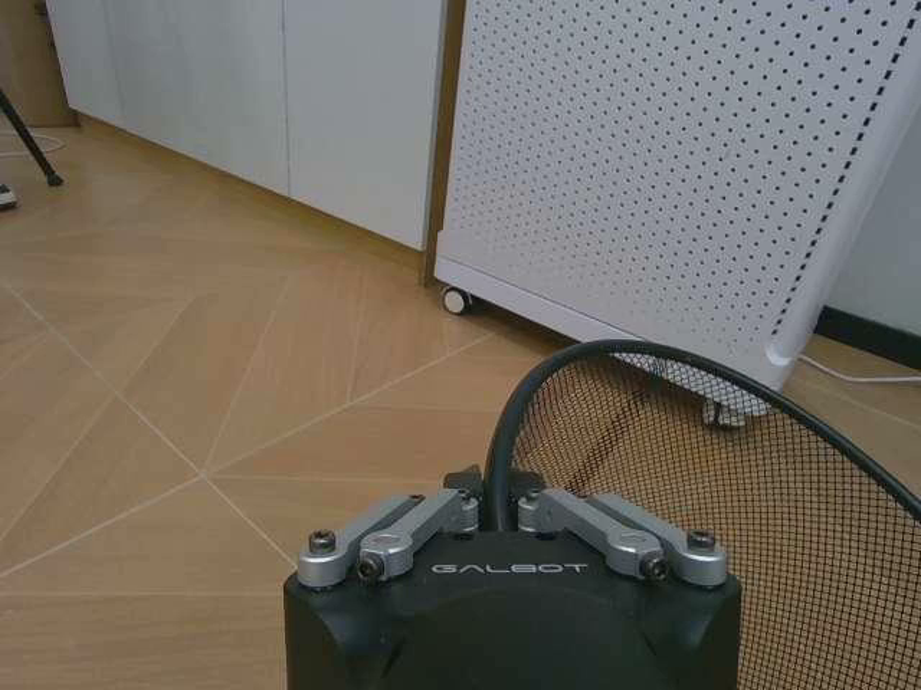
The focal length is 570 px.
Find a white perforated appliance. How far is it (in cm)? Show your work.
Pixel: (669, 164)
Edge pixels: (454, 147), (871, 197)
Span in pixels = sqrt((871 - 454)^2 + (197 - 147)^2) = 420 px
True span: about 54.3 cm
Distance from the camera = focal length * true span / span in pixels = 570 * 54.3 / 420 = 73.7 cm
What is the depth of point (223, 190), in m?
1.467
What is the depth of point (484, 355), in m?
0.883
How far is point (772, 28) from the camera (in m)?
0.568
